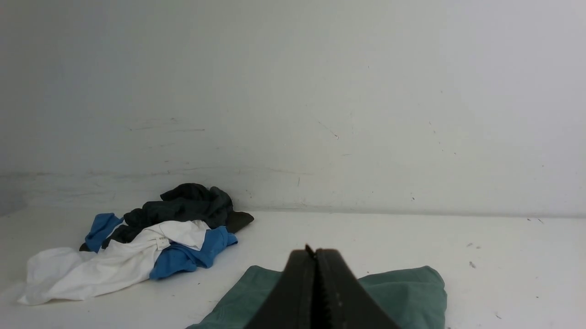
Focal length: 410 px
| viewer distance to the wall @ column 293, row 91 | 89.1 cm |
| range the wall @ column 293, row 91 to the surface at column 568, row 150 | 53.5 cm |
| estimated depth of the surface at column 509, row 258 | 67.9 cm |
